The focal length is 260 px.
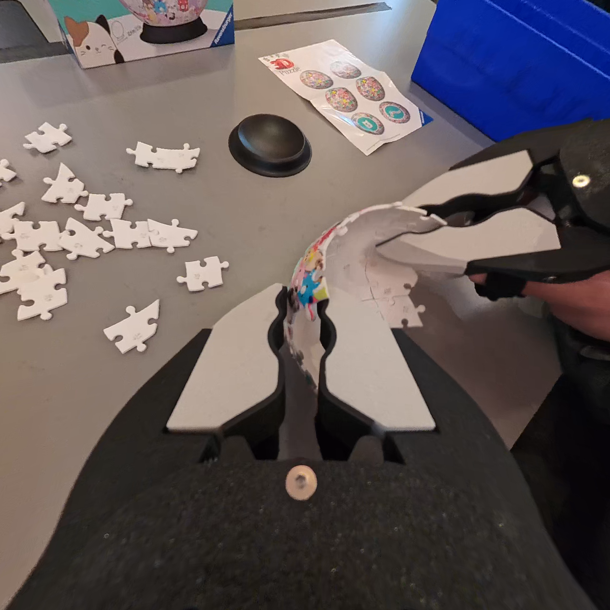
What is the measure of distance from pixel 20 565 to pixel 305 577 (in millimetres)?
200

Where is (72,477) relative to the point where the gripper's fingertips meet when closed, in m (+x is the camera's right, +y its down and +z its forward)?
(-0.135, 0.111, 0.007)

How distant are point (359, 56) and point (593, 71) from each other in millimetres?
287

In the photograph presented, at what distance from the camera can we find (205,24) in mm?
313

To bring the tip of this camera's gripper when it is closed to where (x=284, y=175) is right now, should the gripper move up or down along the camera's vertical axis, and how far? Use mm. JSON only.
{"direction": "up", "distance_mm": 127}

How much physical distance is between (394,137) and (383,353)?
1.158 feet

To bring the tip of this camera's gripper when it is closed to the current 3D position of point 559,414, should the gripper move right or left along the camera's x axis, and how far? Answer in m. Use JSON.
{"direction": "right", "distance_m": 0.228}

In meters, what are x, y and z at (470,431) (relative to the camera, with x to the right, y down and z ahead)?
(0.040, 0.030, 0.062)

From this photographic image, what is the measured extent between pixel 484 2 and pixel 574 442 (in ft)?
1.537

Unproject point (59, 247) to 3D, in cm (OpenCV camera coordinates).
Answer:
(-19.0, -4.4, 19.8)

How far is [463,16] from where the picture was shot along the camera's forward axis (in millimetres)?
311

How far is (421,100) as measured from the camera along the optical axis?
1.239ft

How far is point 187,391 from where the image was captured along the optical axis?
7.1 cm

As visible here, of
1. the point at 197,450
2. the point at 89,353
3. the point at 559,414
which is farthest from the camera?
the point at 559,414

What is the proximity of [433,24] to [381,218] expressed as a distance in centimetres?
38.6

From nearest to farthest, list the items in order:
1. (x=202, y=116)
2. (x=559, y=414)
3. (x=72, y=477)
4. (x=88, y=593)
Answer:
(x=88, y=593) → (x=72, y=477) → (x=559, y=414) → (x=202, y=116)

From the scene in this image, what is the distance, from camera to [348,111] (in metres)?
0.334

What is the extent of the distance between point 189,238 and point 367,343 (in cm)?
19.7

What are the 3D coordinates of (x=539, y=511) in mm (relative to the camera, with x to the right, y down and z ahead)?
(210, 185, 230)

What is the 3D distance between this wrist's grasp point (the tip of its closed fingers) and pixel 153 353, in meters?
0.123

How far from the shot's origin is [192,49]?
0.324 metres

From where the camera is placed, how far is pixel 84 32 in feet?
0.847

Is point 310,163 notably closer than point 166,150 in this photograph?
No

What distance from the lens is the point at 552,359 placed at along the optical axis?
243 mm

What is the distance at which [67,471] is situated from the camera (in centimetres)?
15.1

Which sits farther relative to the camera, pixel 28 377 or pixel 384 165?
pixel 384 165
